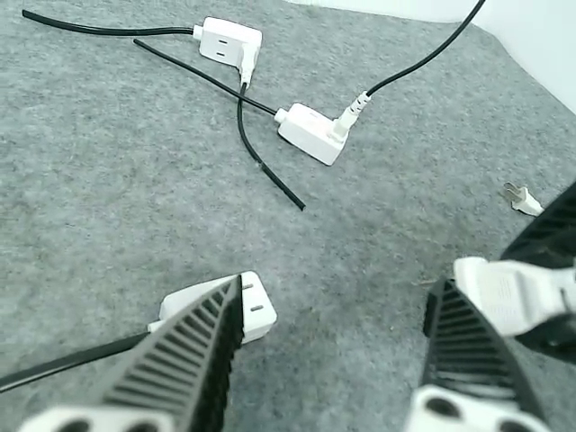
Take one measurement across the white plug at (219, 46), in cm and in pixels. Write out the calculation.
True span: about 5.4 cm
Edges: (198, 40), (256, 58)
Span in pixels = sqrt((256 - 198)^2 + (58 - 40)^2) = 61 px
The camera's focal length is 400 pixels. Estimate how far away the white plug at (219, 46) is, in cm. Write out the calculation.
Depth = focal length * true span / span in pixels = 400 * 5.4 / 61 = 35.4 cm
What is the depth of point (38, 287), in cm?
19.1
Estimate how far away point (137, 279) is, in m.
0.210
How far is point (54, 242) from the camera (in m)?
0.208
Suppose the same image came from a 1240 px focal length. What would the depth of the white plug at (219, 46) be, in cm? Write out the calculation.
Depth = focal length * true span / span in pixels = 1240 * 5.4 / 61 = 109.8 cm
